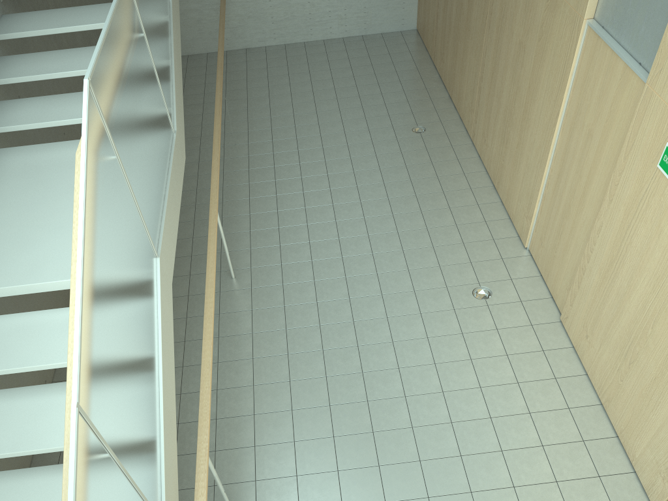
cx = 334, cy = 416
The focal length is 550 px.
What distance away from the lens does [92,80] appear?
104 inches

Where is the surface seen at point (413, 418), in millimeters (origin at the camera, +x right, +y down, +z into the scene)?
(659, 17, 4570)

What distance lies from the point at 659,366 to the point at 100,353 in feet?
11.2

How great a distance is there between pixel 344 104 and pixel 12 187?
5.27 meters

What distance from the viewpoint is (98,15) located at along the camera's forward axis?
15.8 ft

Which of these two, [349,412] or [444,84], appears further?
[444,84]

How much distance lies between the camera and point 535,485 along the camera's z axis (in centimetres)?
414

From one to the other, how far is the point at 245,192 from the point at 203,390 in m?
3.86

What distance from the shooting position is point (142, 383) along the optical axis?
2839 millimetres

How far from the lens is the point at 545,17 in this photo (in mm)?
4702

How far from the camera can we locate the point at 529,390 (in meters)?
4.67

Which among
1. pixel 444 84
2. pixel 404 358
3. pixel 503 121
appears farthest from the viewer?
pixel 444 84

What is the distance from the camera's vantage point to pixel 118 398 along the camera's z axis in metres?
2.48

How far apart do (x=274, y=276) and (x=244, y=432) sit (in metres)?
1.96

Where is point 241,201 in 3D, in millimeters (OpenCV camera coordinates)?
(-1095, -2544, 6573)

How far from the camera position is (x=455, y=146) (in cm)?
700

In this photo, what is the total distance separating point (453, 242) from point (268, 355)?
2392 mm

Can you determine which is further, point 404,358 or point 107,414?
point 404,358

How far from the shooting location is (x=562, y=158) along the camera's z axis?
4.75m

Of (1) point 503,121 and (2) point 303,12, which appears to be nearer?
(1) point 503,121

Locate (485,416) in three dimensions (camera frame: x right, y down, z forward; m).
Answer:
(1.24, 0.00, 4.54)

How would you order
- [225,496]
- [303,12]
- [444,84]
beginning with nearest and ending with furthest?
[225,496]
[444,84]
[303,12]

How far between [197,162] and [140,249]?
15.7 ft
